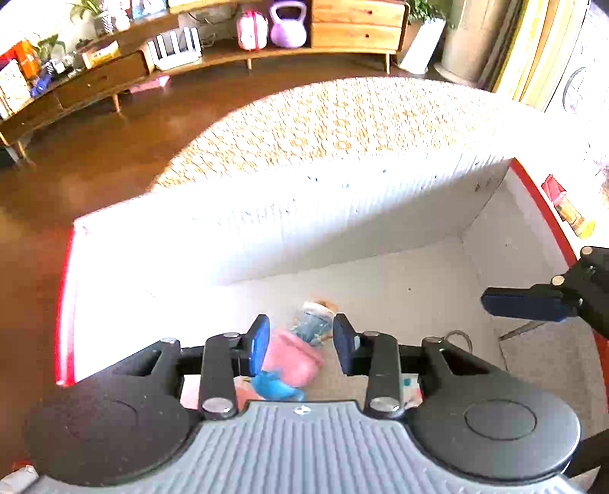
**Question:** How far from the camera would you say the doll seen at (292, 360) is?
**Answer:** roughly 16.0cm

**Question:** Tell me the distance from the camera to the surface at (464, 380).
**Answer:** roughly 6.0cm

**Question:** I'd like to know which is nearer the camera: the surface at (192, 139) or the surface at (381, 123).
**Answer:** the surface at (381, 123)

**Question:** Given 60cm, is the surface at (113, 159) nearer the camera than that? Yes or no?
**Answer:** no

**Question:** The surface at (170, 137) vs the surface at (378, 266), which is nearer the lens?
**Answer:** the surface at (378, 266)

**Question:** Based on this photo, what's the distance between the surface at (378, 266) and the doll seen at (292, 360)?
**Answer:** roughly 10.7cm

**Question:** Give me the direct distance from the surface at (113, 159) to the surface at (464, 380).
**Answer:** roughly 145.0cm

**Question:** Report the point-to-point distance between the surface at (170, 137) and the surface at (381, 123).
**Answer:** roughly 111.7cm

